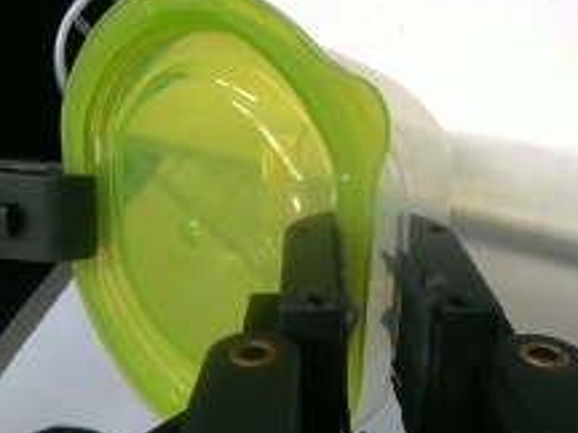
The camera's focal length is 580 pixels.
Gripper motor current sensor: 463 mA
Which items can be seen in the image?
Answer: A translucent green lid, a clear plastic container and black gripper parts are in view.
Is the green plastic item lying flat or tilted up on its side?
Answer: It is tilted up on its side.
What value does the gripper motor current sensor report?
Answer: 463 mA
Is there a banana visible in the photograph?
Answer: No, there is not.
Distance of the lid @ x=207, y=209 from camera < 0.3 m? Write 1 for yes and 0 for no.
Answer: 1
